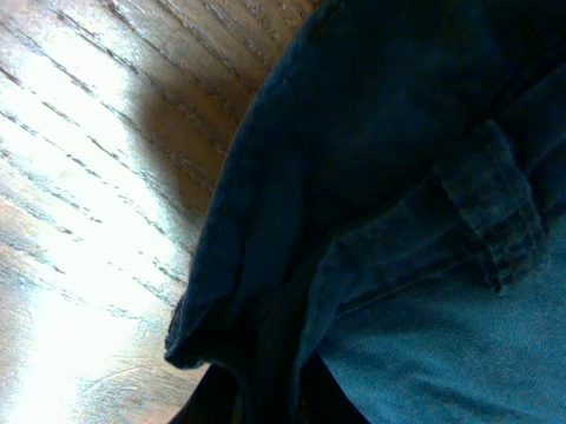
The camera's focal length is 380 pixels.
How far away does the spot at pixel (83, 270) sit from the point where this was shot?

8.4 cm, roughly.

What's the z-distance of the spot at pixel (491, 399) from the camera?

Roughly 11.9 cm from the viewpoint.

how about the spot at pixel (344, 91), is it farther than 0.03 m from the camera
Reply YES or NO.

YES.

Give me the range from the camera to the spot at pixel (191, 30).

6.1 cm.

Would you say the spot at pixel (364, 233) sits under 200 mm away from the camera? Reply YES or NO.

YES.

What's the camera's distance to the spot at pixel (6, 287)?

Approximately 8.5 cm.

